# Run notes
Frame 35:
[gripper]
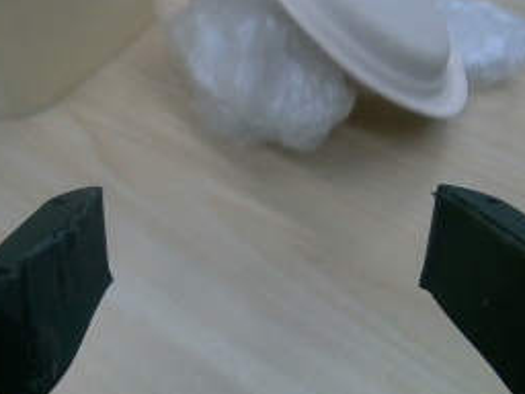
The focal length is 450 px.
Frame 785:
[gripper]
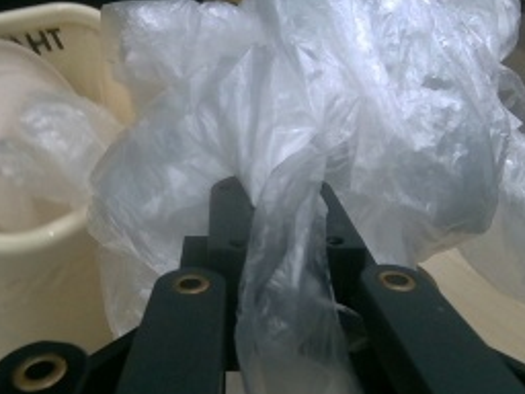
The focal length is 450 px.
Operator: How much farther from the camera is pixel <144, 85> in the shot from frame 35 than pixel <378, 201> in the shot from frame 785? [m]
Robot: 0.119 m.
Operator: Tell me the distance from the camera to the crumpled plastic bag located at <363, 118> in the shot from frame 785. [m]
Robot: 0.128 m.
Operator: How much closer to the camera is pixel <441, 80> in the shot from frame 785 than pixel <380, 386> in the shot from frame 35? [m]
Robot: 0.037 m.
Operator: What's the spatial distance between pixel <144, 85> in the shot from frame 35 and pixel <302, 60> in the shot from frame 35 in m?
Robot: 0.094 m.
